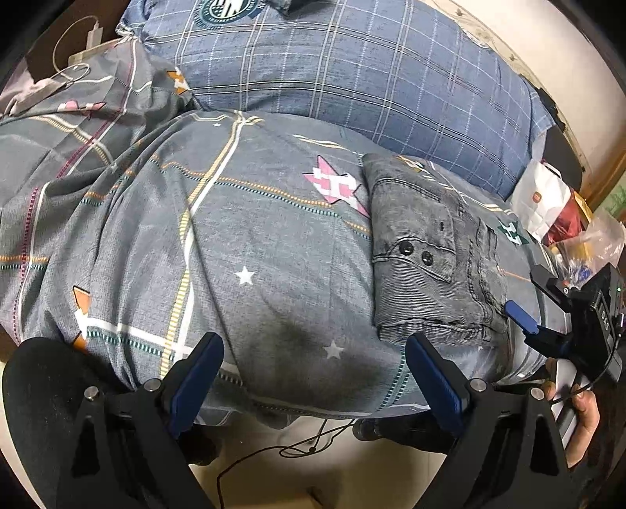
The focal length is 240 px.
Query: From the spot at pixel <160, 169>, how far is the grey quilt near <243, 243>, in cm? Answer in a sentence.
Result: Going straight from the spot at pixel <160, 169> to the grey quilt near <243, 243> covers 15.6 centimeters.
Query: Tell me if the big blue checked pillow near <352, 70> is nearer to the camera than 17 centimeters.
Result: No
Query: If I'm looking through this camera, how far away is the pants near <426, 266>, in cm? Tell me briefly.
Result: The pants near <426, 266> are at a depth of 20.1 centimeters.
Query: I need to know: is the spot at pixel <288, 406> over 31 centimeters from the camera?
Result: No
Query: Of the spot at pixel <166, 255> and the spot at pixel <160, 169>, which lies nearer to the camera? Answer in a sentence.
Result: Of the spot at pixel <166, 255> and the spot at pixel <160, 169>, the shallower in depth is the spot at pixel <166, 255>.
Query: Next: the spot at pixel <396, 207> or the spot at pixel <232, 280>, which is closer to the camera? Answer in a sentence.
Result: When the spot at pixel <396, 207> and the spot at pixel <232, 280> are compared by distance to the camera, the closer is the spot at pixel <232, 280>.
